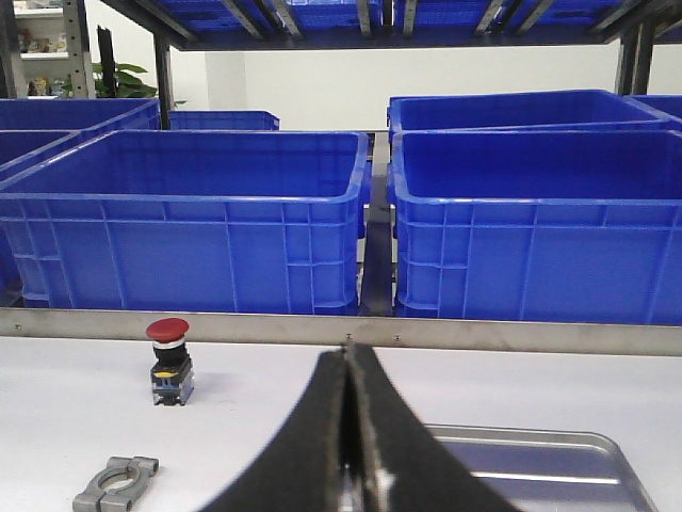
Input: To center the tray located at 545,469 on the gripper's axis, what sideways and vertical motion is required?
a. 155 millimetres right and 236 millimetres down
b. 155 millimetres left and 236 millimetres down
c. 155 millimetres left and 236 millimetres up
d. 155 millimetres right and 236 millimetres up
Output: a
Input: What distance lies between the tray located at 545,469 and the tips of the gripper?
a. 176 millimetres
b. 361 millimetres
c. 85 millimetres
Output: b
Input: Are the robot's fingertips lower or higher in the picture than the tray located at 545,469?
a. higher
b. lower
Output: a
